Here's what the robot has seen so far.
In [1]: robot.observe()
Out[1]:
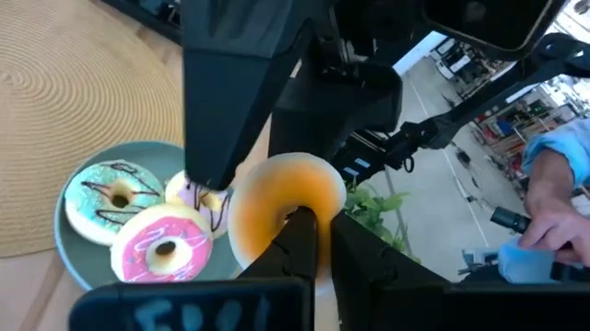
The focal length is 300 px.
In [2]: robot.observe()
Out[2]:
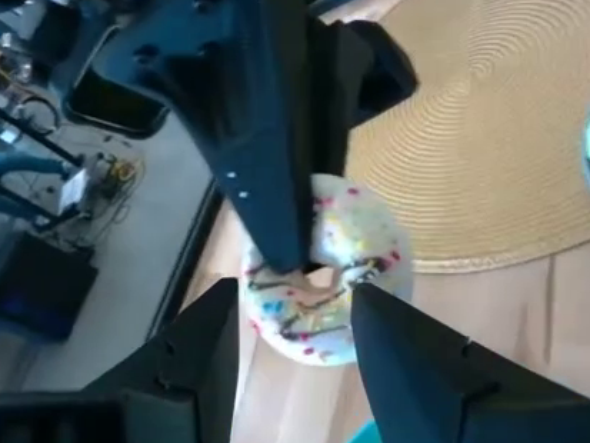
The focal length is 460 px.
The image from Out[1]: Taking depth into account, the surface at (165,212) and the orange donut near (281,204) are 21.0 cm apart.
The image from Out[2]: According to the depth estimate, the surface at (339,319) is 12.1 cm from the camera.
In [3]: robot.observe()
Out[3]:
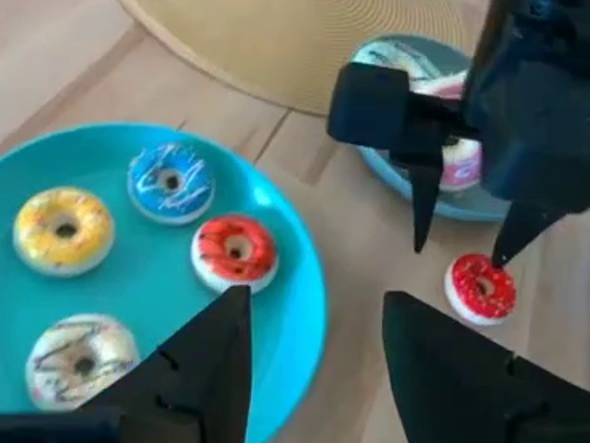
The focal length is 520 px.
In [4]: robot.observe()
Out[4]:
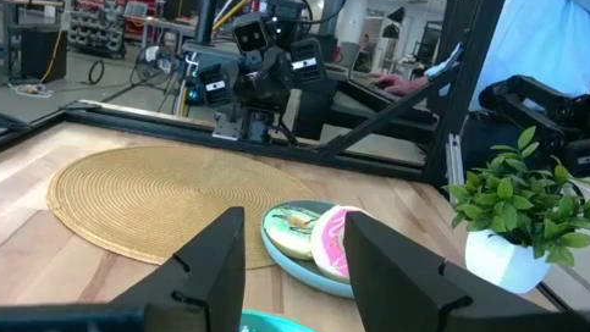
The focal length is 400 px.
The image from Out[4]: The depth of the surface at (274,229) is 43.8 cm.
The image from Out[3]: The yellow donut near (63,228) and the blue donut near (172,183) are 6.7 cm apart.
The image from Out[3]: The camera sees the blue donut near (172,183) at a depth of 30.7 cm.
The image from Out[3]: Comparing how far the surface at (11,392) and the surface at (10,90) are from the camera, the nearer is the surface at (11,392).
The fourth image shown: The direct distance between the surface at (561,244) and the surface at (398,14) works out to 396.4 cm.
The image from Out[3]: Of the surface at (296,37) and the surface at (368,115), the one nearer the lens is the surface at (368,115).
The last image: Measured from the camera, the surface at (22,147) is 56.5 cm away.
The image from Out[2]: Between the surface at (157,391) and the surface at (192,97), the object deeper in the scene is the surface at (192,97).
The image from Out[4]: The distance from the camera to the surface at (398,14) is 394.7 cm.
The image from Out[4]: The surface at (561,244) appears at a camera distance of 39.1 cm.
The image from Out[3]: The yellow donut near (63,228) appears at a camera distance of 27.5 cm.
